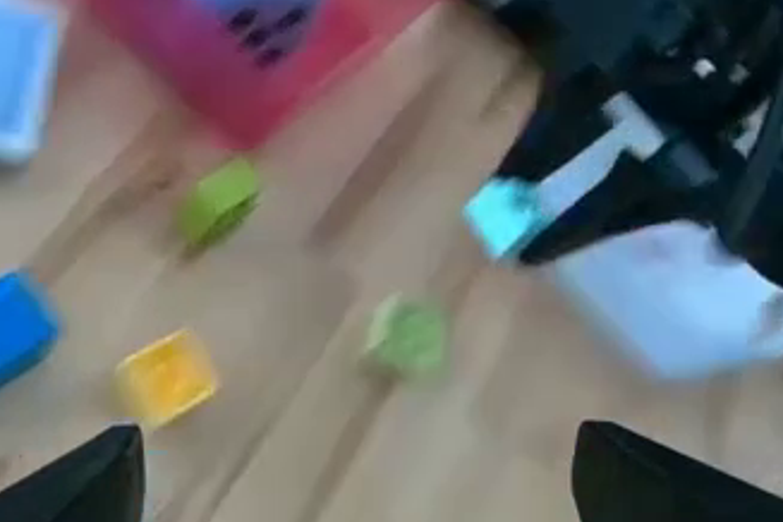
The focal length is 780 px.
Question: To put the green die located at (221,202) dead centre, is aiming the camera a bit more to the right the correct fix? Format: JSON
Answer: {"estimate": "no"}

Question: Suppose the picture is spun 180°: on which side of the small light-blue block located at (504,214) does the green die located at (221,202) land, left or right? Format: JSON
Answer: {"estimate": "right"}

